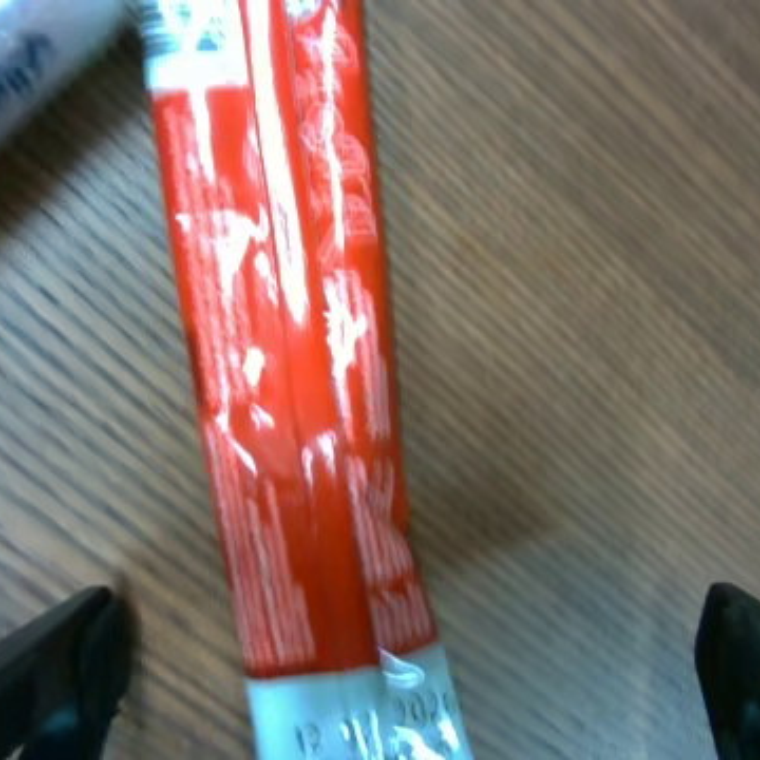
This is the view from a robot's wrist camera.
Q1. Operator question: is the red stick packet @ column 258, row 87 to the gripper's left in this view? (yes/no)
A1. Yes.

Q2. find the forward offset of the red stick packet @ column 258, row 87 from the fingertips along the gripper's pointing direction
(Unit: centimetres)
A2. Approx. 3.0 centimetres.

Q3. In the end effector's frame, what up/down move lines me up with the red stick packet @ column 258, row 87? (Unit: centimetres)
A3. 6.7 centimetres up.

